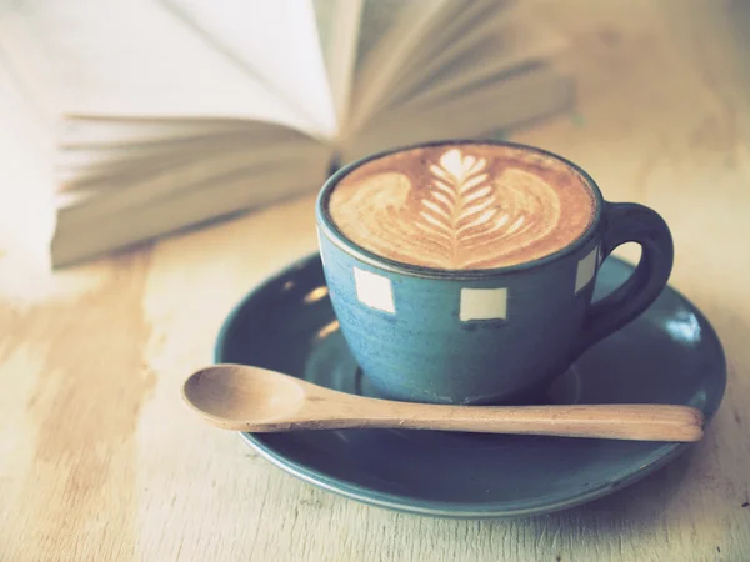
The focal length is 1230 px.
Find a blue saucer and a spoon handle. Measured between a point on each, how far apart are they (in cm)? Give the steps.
Blue saucer: at (470, 457), depth ≈ 36.2 cm
Spoon handle: at (554, 420), depth ≈ 35.5 cm
Offset in the image plane ≈ 2.6 cm
Depth offset = 36.2 - 35.5 = 0.7 cm
Distance = √(offset in the image plane² + depth offset²) = √(2.6² + 0.7²) = 2.7 cm
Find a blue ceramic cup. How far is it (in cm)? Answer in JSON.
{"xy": [486, 305], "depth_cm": 34.2}
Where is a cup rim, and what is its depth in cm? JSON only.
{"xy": [438, 271], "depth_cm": 34.0}
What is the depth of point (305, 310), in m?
0.437
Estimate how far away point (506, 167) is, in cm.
39.1
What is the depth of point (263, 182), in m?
0.533
